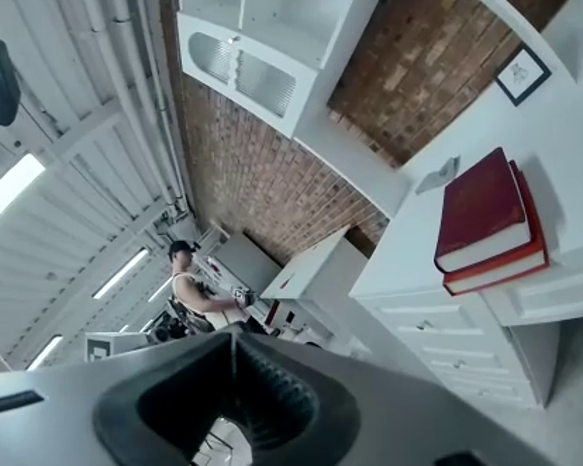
**Estimate the camera's range to the spot at (375, 69). Round it.**
Looks like 0.7 m.

**Work out how far the spot at (262, 154) is from the camera's viewpoint. Round it.**
1.5 m.

**what is distance of the spot at (217, 183) to the camera
Round it.**
I'd estimate 2.3 m.

**Report the depth value at the spot at (411, 238). Round it.**
About 0.6 m.

**Tell me if the spot at (359, 200) is nearer to the camera than 0.5 m. Reply YES or NO.**
NO

**What distance is the spot at (359, 54) from the camera at? Round it.**
Depth: 0.7 m.

**Estimate the distance between the camera and the spot at (323, 296). Round it.**
It's 1.3 m away.

